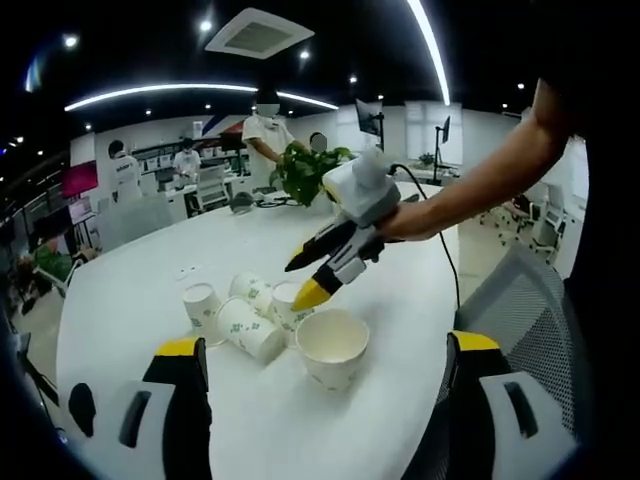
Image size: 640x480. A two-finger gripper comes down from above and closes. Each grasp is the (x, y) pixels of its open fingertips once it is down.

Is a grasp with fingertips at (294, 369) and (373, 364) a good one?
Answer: Yes

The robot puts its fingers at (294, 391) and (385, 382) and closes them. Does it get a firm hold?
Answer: No

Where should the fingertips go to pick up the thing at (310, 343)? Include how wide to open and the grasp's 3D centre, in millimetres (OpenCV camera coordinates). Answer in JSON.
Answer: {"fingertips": [[292, 354], [372, 352]], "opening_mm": 90, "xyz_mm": [8, 129, 212]}

